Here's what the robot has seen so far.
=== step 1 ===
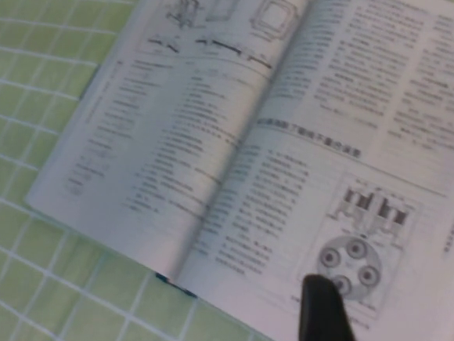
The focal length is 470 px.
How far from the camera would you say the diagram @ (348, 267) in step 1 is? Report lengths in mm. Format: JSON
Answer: {"answer_mm": 294}
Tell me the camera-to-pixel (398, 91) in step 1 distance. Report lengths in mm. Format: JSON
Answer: {"answer_mm": 331}
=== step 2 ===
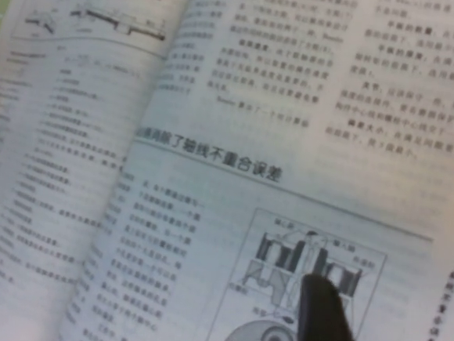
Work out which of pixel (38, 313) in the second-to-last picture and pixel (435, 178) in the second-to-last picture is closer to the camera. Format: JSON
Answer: {"answer": "pixel (435, 178) in the second-to-last picture"}
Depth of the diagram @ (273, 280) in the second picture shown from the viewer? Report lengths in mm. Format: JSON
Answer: {"answer_mm": 181}
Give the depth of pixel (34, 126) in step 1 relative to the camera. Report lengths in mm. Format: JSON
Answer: {"answer_mm": 473}
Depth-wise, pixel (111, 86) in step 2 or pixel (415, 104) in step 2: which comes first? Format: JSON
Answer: {"answer": "pixel (415, 104) in step 2"}
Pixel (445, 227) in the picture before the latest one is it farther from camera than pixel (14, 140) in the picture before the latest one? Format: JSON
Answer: {"answer": false}
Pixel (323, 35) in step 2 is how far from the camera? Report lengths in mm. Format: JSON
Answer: {"answer_mm": 197}
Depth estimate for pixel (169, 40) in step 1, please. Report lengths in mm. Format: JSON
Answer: {"answer_mm": 434}
